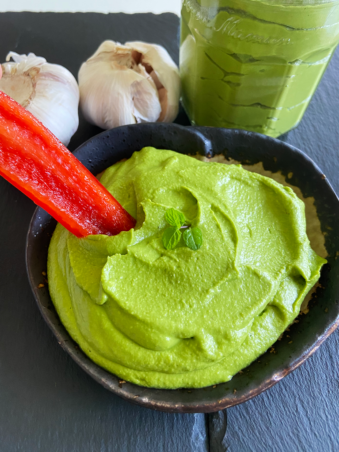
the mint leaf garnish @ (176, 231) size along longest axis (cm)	2
